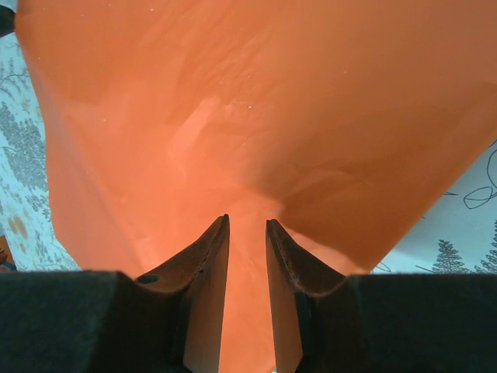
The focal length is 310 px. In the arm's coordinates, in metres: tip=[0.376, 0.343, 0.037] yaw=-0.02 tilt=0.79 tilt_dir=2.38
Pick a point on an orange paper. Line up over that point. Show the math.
Orange paper: at (327, 116)
Where the gripper would land: (261, 215)
Gap right in the image ≈ 0.031 m
Gap up in the image ≈ 0.053 m
Image right, in the arm's axes = (cos(yaw), sin(yaw)) = (cos(-0.02), sin(-0.02)) = (1.000, -0.020)
Image up, in the arm's axes = (-sin(yaw), cos(yaw)) = (0.020, 1.000)
Move = gap right × image right + gap up × image up = 0.031 × (1.000, -0.020) + 0.053 × (0.020, 1.000) = (0.032, 0.052) m
Goal = tip + move = (0.376, 0.343) + (0.032, 0.052) = (0.408, 0.395) m
Length of the move = √(0.032² + 0.052²) = 0.061 m
Lined up to begin with (within 0.02 m)? 0.061 ≥ 0.02, so no
